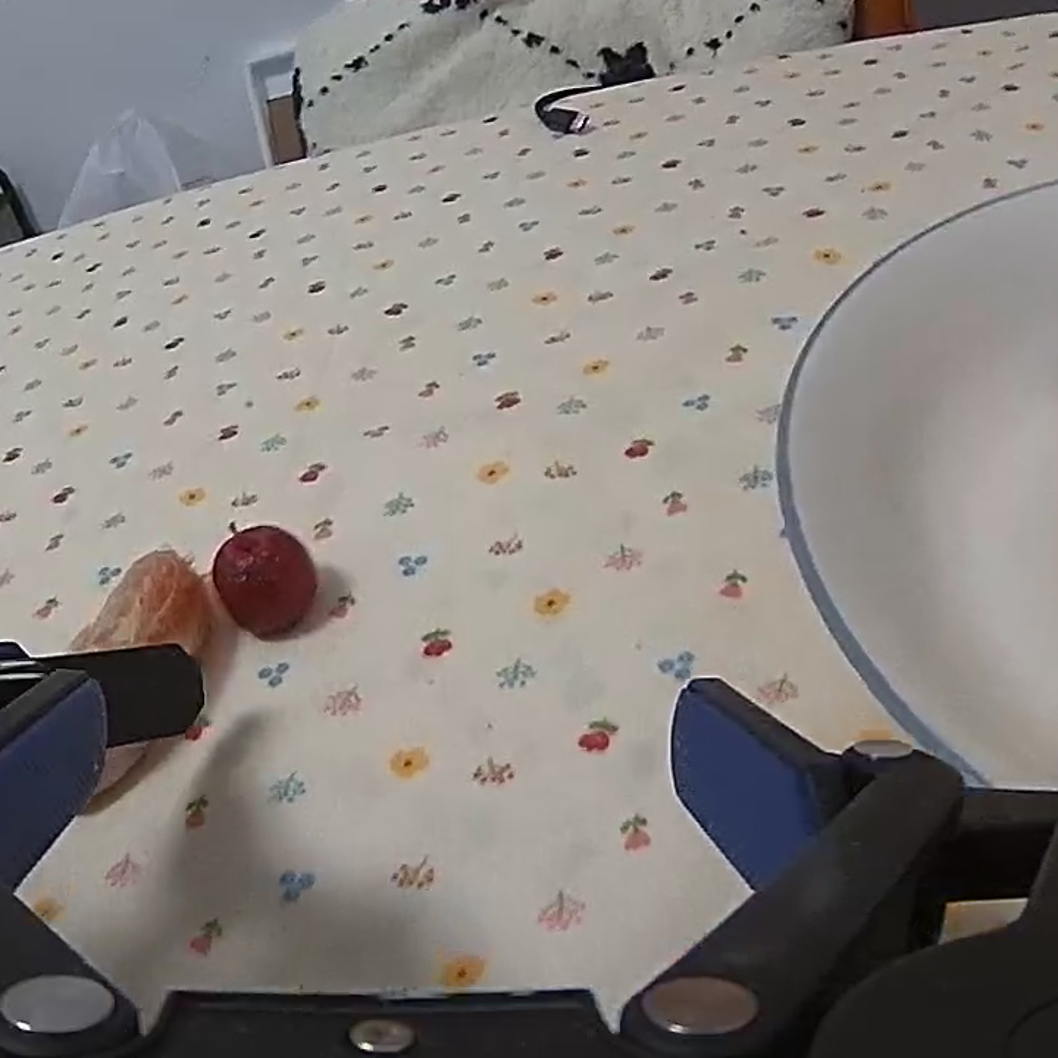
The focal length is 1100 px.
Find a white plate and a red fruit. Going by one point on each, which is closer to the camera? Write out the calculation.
White plate: pixel (925, 460), depth ≈ 20.1 cm
Red fruit: pixel (263, 573), depth ≈ 24.2 cm
Compare the depths: 20.1 < 24.2
Answer: white plate
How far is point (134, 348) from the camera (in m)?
0.403
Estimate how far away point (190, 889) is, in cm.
19.4
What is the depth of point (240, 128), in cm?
179.0
